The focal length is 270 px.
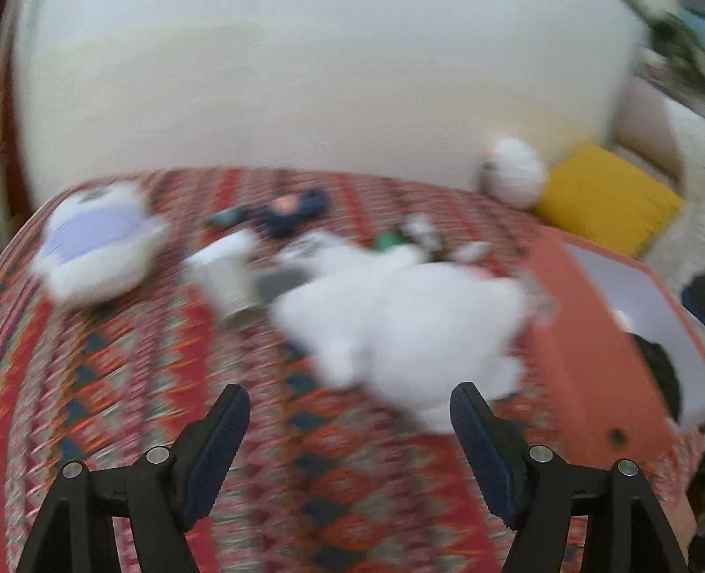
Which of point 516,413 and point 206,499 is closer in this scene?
point 206,499

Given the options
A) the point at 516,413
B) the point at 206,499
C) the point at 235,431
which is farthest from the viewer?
the point at 516,413

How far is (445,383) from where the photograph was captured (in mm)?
180

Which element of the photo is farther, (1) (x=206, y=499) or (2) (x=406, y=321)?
(2) (x=406, y=321)

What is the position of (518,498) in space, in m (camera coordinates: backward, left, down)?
(-0.042, -0.040, 0.049)

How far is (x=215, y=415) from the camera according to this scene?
3.15 inches

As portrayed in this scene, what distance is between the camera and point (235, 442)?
83mm

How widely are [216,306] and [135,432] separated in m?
0.145

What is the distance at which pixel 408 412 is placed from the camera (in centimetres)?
19.1

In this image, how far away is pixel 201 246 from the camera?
0.312 meters

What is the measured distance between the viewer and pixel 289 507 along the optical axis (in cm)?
14.0

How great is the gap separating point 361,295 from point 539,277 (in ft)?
0.780

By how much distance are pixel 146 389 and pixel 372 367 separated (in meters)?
0.190

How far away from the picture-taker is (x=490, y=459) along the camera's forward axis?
2.44 inches

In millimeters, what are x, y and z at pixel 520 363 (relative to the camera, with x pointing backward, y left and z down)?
(-271, -201, 81)

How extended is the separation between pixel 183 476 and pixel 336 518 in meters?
0.143

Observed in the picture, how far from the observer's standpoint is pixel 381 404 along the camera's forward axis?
21.4 centimetres
